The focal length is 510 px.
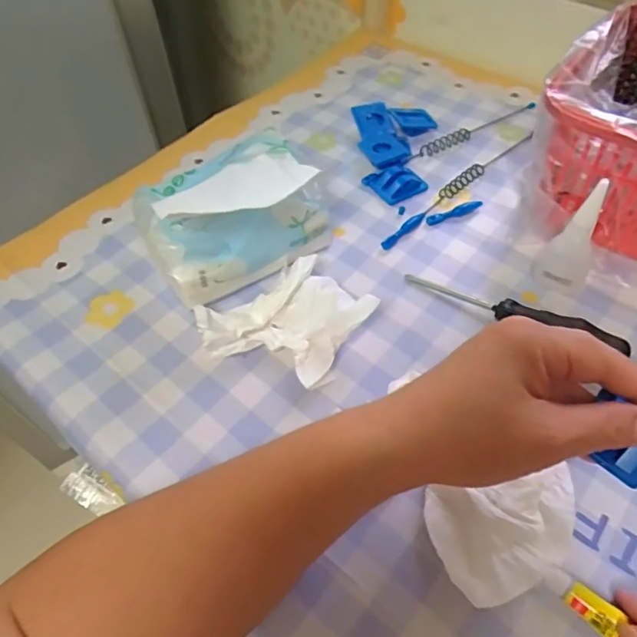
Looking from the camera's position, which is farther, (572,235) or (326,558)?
(572,235)

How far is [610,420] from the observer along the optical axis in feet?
0.724

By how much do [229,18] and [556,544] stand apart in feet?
2.898

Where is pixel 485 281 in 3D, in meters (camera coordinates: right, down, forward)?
(0.131, -0.029, 0.403)

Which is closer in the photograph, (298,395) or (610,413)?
(610,413)

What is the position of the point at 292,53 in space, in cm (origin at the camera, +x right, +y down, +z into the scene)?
(-4.1, -40.6, 78.4)

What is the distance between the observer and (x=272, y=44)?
0.812 meters

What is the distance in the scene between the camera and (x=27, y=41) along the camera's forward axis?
1.698 feet

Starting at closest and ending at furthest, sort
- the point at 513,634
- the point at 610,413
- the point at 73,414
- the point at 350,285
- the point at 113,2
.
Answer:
the point at 610,413 → the point at 513,634 → the point at 73,414 → the point at 350,285 → the point at 113,2

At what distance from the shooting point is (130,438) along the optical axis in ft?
1.092

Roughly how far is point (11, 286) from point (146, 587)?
0.291m

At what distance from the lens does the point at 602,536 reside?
11.36 inches

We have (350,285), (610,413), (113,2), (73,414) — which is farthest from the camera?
(113,2)

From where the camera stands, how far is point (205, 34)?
0.955m

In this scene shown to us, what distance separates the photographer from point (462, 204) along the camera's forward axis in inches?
17.77

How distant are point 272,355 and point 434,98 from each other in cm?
37.3

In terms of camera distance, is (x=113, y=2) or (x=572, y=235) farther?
(x=113, y=2)

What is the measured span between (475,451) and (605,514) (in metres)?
0.136

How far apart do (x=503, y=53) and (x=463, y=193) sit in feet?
1.000

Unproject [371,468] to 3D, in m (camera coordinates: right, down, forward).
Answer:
(0.024, 0.067, 0.230)

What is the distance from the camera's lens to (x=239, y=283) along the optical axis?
39.8 centimetres

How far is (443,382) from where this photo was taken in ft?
0.743

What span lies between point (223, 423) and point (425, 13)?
1.810 feet
